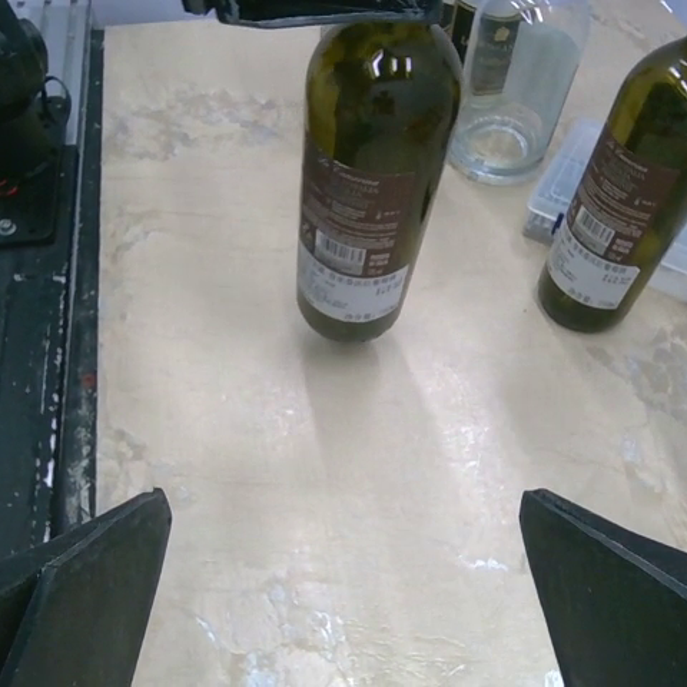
### If you had to nudge the bottle @ column 679, row 120 out of the gripper's reach, which direction, right or left, in the camera frame would you nudge it?
A. right B. left
A

### If we cropped this photo down to only its right half, would the bottle @ column 679, row 120 still be in it?
A. yes B. no
A

